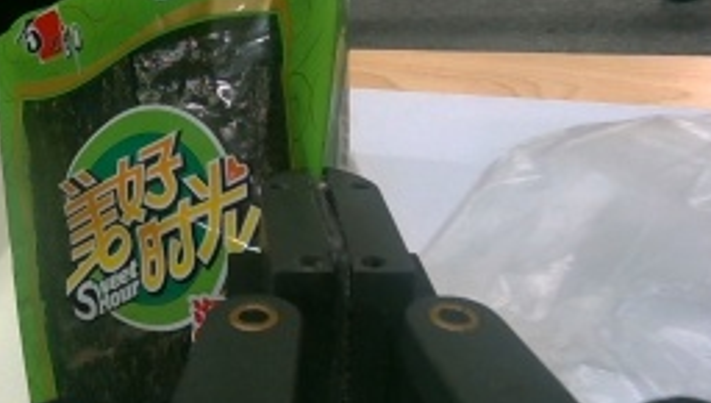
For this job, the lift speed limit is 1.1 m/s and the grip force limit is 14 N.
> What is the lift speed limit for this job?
1.1 m/s
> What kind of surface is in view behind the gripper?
It is a white surface with a light wood-coloured strip along its far side.
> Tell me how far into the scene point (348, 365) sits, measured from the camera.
82 millimetres.
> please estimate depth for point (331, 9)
116 millimetres.
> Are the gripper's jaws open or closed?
Closed, or nearly so
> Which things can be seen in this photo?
Seaweed snack packet, clear plastic bag, black gripper
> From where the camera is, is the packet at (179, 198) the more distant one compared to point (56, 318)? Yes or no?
No.
